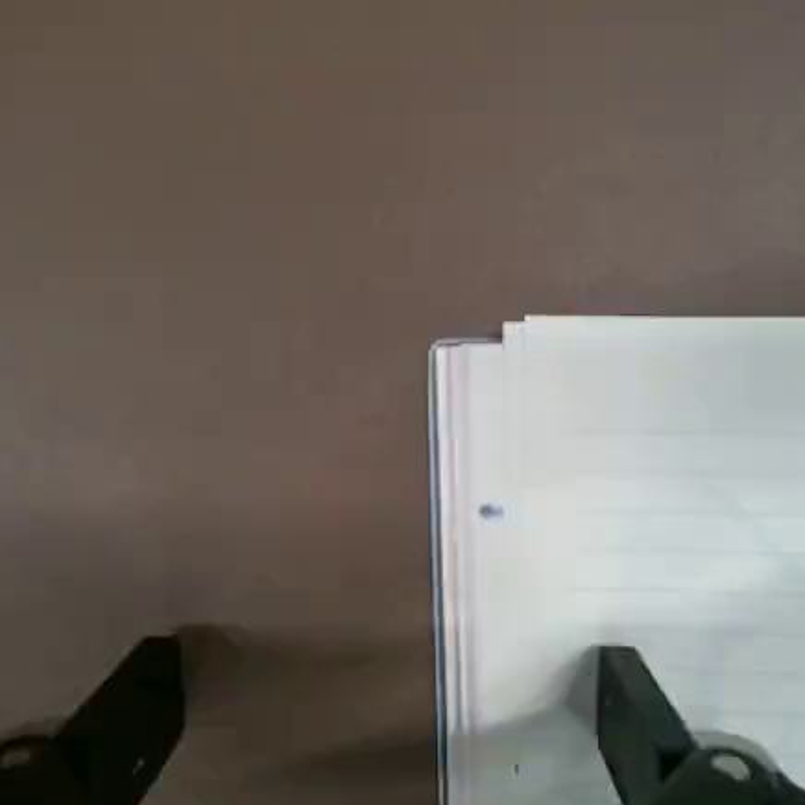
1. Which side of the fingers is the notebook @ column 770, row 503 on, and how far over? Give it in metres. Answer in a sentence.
Seen from the wrist camera, the notebook @ column 770, row 503 is offset from the fingertips by 0.076 m right.
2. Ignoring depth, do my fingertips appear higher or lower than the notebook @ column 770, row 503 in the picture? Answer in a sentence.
In the picture, the fingertips appear lower than the notebook @ column 770, row 503.
